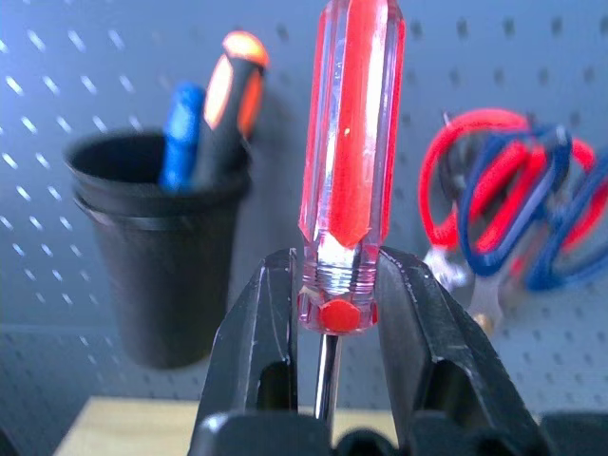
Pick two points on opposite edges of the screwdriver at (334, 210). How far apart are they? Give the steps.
Physical span ≈ 2.4 cm
Edge pixels: (301, 208), (388, 215)
Apparent span = √((388 - 301)² + (215 - 208)²) = 87 px
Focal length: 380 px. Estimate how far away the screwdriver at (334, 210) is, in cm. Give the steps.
Depth = focal length · physical span / apparent span = 380 · 2.4 / 87 = 10.5 cm
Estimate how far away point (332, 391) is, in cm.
10.8
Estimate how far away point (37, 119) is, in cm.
24.3
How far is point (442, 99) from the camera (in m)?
0.209
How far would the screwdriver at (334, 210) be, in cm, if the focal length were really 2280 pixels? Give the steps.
Depth = focal length · physical span / apparent span = 2280 · 2.4 / 87 = 62.9 cm
